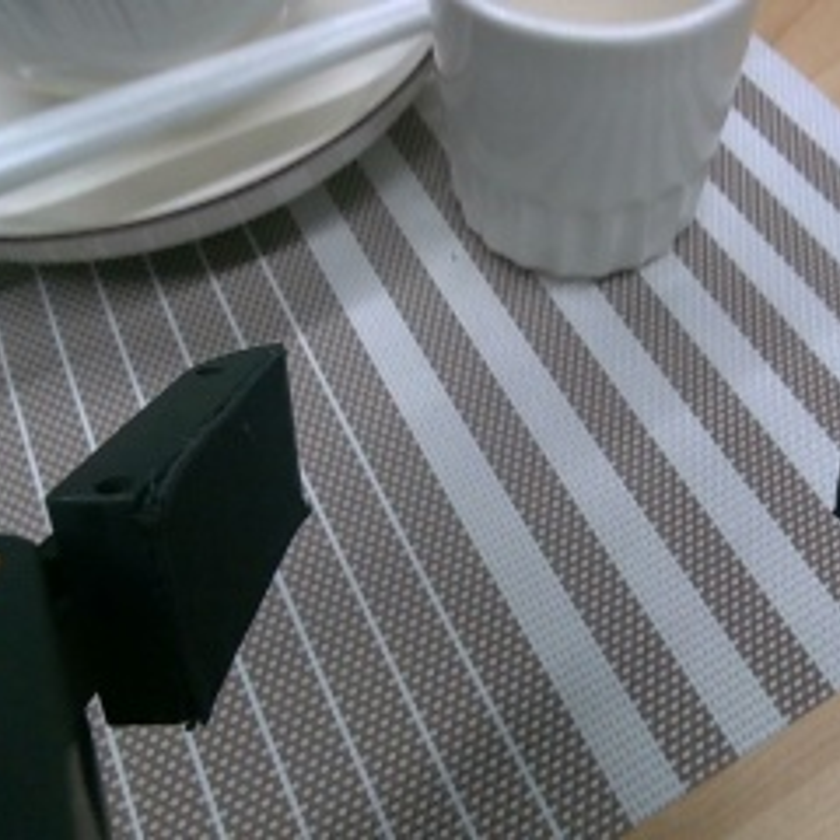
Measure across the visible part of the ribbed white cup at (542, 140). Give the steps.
Real size ≈ 5.9 cm
Edge pixels: (442, 140), (715, 140)
Apparent size = 715 - 442 = 273 px
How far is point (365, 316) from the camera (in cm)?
18.3
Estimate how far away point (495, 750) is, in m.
0.138
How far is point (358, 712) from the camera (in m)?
0.141
